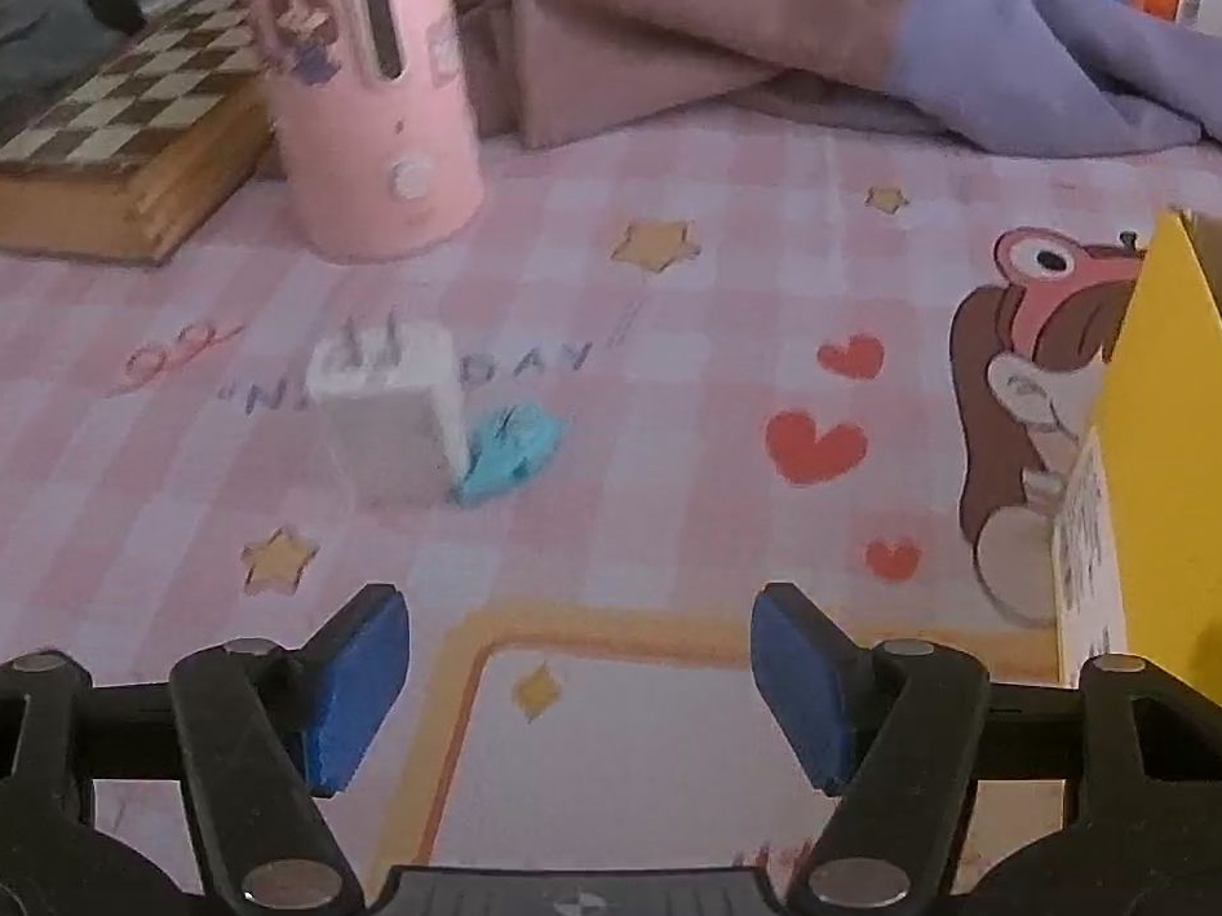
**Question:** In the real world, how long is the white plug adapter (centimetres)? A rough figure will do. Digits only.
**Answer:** 6

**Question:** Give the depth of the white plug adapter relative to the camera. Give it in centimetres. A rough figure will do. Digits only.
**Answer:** 29

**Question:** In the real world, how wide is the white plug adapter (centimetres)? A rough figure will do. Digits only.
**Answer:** 4

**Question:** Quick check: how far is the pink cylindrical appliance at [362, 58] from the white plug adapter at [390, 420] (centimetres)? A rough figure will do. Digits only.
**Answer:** 15

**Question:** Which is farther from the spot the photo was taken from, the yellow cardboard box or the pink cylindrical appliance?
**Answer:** pink cylindrical appliance

